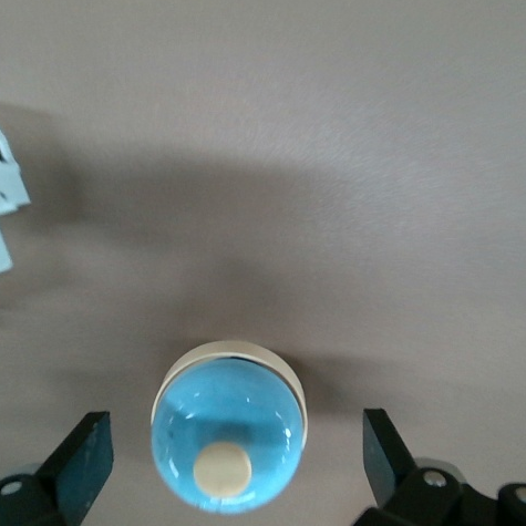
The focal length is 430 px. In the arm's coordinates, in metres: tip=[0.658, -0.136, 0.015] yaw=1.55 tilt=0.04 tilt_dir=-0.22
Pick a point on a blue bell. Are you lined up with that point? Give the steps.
Blue bell: at (228, 425)
Going straight down, the gripper lands at: (236, 418)
Offset right in the picture ≈ -0.001 m
Offset up in the picture ≈ 0.007 m
Picture right, in the arm's axes = (cos(yaw), sin(yaw)) = (cos(1.55), sin(1.55)) = (0.021, 1.000)
Picture up, in the arm's axes = (-sin(yaw), cos(yaw)) = (-1.000, 0.021)
Move = offset right × picture right + offset up × picture up = -0.001 × (0.021, 1.000) + 0.007 × (-1.000, 0.021) = (-0.007, -0.001) m
New position = tip + move = (0.658, -0.136) + (-0.007, -0.001) = (0.651, -0.137) m
Distance to move = √((-0.007)² + (-0.001)²) = 0.007 m
Lined up (within 0.02 m)? 0.007 < 0.02, so yes
